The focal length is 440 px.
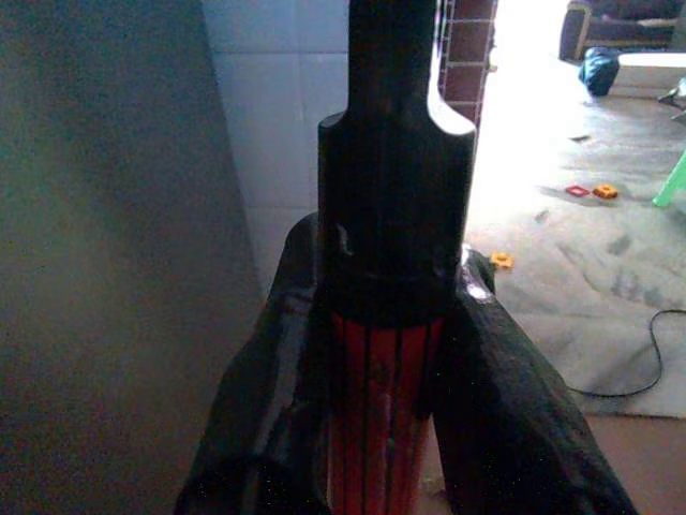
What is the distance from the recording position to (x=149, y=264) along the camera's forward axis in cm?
35.7

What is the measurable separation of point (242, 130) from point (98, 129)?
1.134 ft

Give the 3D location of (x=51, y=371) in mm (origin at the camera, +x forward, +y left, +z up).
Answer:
(251, 169, -66)

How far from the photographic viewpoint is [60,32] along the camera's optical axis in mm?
253

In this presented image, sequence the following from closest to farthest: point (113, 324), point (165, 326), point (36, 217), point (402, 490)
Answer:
point (402, 490) → point (36, 217) → point (113, 324) → point (165, 326)

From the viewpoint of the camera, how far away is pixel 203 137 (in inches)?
18.64

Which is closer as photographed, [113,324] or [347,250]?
[347,250]

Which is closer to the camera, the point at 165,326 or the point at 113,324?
the point at 113,324

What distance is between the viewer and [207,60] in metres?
0.482

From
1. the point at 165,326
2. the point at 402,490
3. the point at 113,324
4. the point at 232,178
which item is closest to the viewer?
the point at 402,490

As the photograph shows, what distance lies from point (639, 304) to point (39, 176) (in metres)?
1.406

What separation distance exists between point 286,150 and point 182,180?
235mm

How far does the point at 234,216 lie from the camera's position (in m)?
0.581

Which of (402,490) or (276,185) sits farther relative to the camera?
(276,185)

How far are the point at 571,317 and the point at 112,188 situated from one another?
1.193 m

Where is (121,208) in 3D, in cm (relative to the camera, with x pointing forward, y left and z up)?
(31.8, 16.4, 3.5)

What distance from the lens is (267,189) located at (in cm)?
67.5

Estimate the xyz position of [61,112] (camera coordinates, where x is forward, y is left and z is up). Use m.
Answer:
(0.255, 0.167, 0.085)

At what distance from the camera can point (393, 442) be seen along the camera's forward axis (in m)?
0.083

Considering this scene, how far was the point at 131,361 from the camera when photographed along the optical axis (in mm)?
330

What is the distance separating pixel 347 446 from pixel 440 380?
0.080ft

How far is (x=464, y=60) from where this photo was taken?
0.528 metres

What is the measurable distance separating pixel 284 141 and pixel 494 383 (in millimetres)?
601
